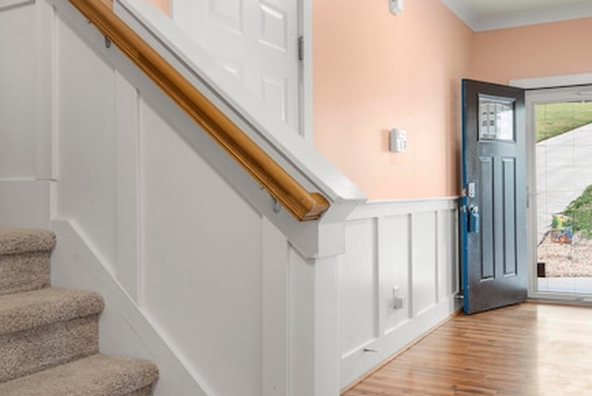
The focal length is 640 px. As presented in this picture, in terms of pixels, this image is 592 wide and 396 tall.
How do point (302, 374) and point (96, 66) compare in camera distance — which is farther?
point (96, 66)

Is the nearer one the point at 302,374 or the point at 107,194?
the point at 302,374

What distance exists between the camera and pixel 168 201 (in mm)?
1748

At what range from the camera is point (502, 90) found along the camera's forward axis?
516 centimetres

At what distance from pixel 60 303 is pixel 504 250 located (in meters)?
4.15

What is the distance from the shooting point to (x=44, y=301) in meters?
1.72

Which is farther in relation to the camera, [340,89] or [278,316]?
[340,89]

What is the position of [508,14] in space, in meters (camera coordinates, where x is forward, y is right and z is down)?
(5.42, 1.83, -1.58)

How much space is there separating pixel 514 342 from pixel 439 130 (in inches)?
65.4

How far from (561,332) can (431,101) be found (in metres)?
1.83

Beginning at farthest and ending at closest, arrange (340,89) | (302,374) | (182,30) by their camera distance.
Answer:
(340,89) → (182,30) → (302,374)

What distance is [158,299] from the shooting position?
69.6 inches

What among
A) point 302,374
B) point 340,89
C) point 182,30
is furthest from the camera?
point 340,89

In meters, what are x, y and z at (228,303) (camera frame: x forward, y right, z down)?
(1.64, -0.17, 0.27)

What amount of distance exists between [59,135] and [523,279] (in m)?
4.36

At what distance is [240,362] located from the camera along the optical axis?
162 cm

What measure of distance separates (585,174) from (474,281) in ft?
4.75

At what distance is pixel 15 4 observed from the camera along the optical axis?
207 cm

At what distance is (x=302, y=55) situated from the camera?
289cm

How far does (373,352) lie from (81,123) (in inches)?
83.0

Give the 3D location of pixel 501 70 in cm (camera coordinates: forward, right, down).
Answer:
(553, 181, -112)

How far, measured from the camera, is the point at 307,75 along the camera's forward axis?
2.91m

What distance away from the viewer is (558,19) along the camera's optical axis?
5.25m
